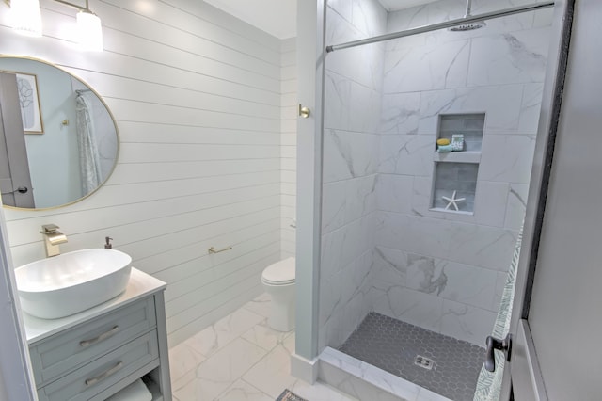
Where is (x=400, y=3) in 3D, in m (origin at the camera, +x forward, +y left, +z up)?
(2.22, -0.74, 1.47)

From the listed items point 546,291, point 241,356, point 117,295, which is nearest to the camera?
point 546,291

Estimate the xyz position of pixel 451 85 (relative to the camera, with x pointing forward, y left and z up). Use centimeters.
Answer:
(218, -110, 84)

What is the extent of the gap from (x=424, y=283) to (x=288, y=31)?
252cm

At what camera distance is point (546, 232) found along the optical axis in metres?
0.58

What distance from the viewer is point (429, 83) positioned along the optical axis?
7.40 feet

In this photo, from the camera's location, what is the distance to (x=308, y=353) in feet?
6.50

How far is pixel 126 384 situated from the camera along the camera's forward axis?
1466 millimetres

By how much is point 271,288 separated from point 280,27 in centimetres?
226

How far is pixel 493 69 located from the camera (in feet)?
6.62

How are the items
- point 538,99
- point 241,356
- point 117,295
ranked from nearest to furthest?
point 117,295 → point 538,99 → point 241,356

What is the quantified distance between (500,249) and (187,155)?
2392 mm

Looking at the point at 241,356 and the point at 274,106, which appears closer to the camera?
the point at 241,356

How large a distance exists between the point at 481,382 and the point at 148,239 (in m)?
2.04

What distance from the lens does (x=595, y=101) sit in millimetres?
410

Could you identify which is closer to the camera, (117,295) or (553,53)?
(553,53)

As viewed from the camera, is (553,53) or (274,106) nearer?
(553,53)

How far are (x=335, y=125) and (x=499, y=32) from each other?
1.28 metres

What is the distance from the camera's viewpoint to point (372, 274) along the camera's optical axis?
270cm

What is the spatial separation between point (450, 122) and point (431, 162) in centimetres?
33

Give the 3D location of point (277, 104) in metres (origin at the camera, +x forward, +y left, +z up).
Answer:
(2.98, 0.23, 0.97)

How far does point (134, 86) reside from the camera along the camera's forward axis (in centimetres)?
187

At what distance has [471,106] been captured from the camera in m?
2.12
